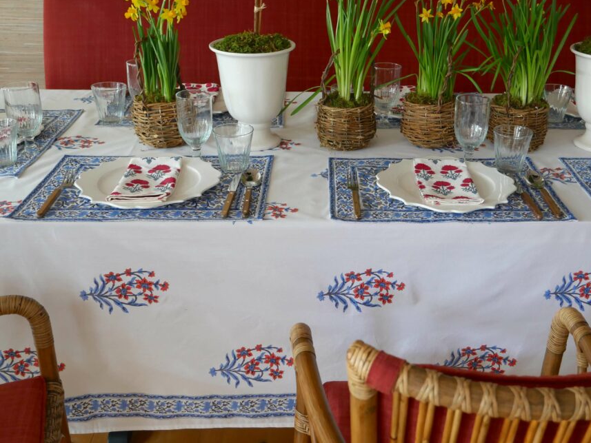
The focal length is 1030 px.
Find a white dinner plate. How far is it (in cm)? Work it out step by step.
Pixel: (118, 167)
Opposite edges: (76, 184), (219, 179)
Span in the image = sqrt((219 - 76)**2 + (184 - 179)**2) = 143 px
Actual span ~ 27.6 cm
Distance = focal length * actual span / span in the image = 1030 * 27.6 / 143 = 198.8 cm
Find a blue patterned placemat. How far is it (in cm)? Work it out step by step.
Pixel: (168, 211)
Opposite edges: (18, 205), (265, 195)
Span in the image = sqrt((265 - 18)**2 + (205 - 195)**2) = 247 px
Actual span ~ 45.5 cm
Distance = focal length * actual span / span in the image = 1030 * 45.5 / 247 = 189.7 cm
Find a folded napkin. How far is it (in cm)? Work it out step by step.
Pixel: (147, 180)
Opposite edges: (106, 200), (181, 165)
Span in the image = sqrt((181 - 106)**2 + (200 - 165)**2) = 83 px
Actual span ~ 15.6 cm
Distance = focal length * actual span / span in the image = 1030 * 15.6 / 83 = 193.6 cm
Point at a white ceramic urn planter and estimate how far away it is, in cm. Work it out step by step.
Pixel: (255, 89)
Opposite edges: (246, 53), (266, 149)
Span in the image = sqrt((266 - 246)**2 + (149 - 53)**2) = 98 px
Actual span ~ 20.0 cm
Distance = focal length * actual span / span in the image = 1030 * 20.0 / 98 = 210.2 cm
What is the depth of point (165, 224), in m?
1.838
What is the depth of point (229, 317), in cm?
191.1
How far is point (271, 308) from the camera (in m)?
1.905
